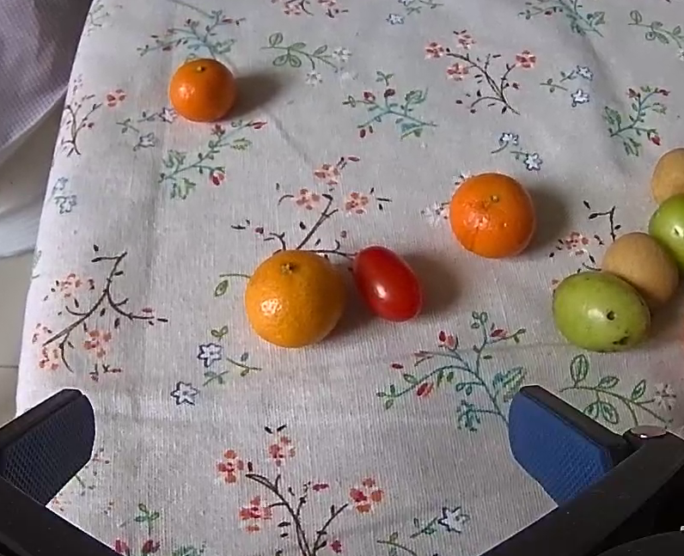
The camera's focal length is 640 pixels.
**Is it the point at 357,404 or the point at 406,240 that's farther from the camera?**
The point at 406,240

**How far back from the lens is the point at 199,174?**
27.3 cm

**Tell me which of the point at 128,94 and the point at 322,306 is more distant from the lens.**
The point at 128,94

